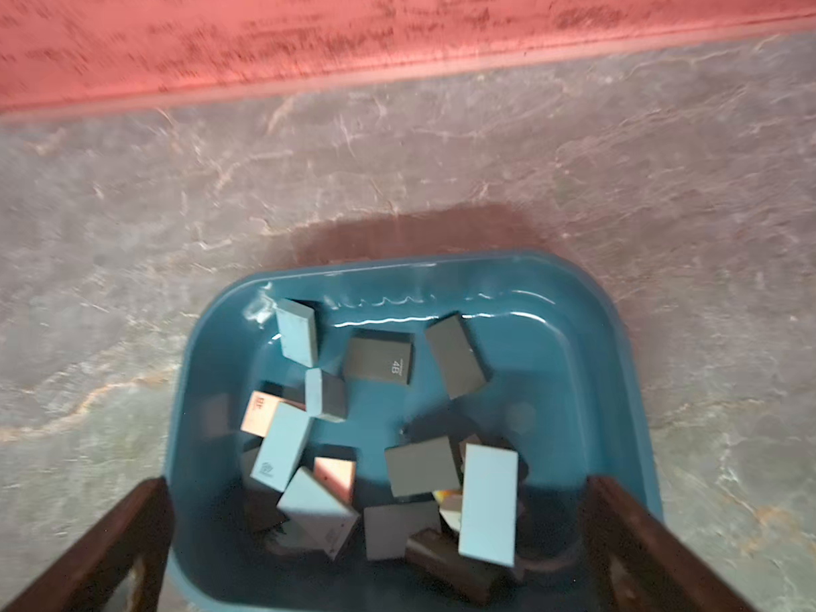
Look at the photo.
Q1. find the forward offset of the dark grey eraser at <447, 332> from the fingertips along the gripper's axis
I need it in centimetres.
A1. around 17.8 cm

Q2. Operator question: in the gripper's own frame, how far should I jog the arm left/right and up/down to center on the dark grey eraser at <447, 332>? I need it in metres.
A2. right 0.045 m; down 0.087 m

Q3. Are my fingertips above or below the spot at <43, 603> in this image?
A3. above

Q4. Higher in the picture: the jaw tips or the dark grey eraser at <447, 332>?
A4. the dark grey eraser at <447, 332>

